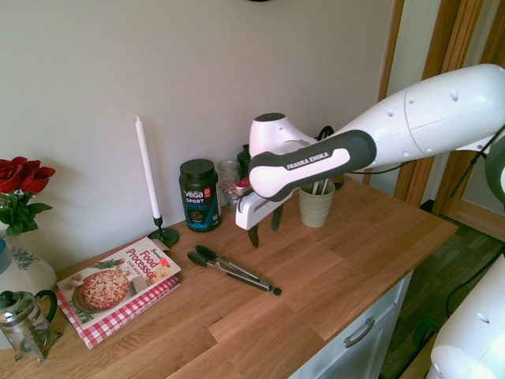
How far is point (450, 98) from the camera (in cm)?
39.7
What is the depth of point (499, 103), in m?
0.383
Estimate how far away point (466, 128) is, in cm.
40.2
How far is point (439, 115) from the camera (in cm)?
40.7
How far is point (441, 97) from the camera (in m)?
0.403
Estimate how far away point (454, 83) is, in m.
0.397
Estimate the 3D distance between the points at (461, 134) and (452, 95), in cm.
5.4
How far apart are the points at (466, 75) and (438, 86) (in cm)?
3.2
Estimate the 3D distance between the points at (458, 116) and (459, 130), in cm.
2.1
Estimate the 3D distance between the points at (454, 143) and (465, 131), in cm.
2.6
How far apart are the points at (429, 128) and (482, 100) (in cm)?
6.3
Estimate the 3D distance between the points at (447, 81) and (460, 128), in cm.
6.2
